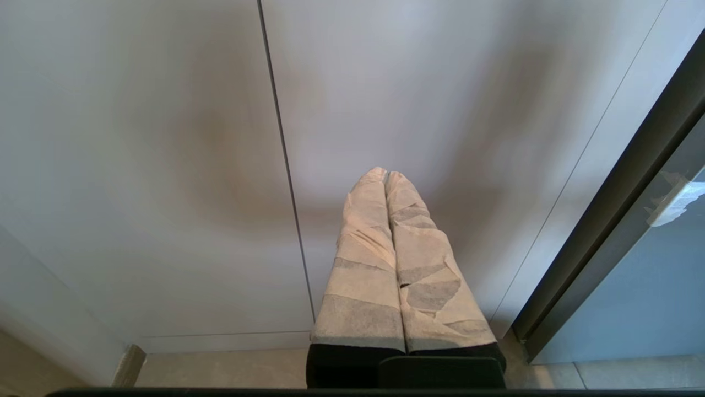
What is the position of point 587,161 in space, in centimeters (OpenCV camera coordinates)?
(37.4, -6.6, 56.4)

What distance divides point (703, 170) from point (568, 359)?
685 millimetres

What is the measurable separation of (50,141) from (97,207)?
12.9cm

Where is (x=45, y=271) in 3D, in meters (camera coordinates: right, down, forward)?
(-0.574, 0.126, 0.663)

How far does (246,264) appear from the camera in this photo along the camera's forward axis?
707 mm

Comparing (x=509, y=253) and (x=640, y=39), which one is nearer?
(x=640, y=39)

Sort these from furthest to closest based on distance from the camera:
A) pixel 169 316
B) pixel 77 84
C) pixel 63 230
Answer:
1. pixel 169 316
2. pixel 63 230
3. pixel 77 84

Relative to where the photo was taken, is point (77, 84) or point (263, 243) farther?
point (263, 243)

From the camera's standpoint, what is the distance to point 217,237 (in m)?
0.641

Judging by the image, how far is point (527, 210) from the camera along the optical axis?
640 millimetres

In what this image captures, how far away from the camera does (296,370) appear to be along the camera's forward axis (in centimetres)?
95.6

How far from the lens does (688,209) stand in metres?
0.530

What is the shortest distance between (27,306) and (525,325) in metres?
1.096

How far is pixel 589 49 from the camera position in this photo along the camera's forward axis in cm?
43.5

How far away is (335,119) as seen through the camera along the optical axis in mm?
483

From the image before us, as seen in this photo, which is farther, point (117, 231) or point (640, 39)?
point (117, 231)

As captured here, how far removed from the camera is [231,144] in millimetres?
499

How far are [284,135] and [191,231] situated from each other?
26.6 centimetres

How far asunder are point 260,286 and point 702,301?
0.941 meters

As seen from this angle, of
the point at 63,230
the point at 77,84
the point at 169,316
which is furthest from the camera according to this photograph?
the point at 169,316

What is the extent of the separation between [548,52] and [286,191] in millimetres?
407

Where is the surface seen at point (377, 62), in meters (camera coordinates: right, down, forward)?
(0.030, -0.170, 0.429)

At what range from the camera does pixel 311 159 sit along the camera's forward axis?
20.80 inches
